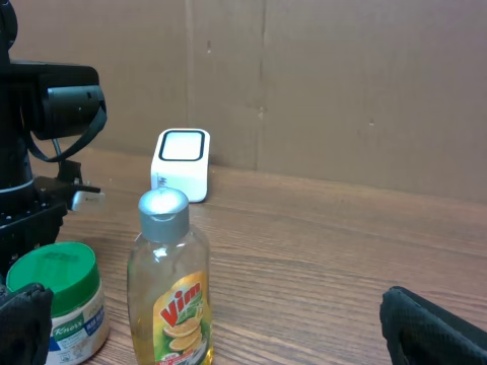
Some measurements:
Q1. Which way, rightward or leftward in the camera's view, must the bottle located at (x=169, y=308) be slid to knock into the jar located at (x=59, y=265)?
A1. leftward

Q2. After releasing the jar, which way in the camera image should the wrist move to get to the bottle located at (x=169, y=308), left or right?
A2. right

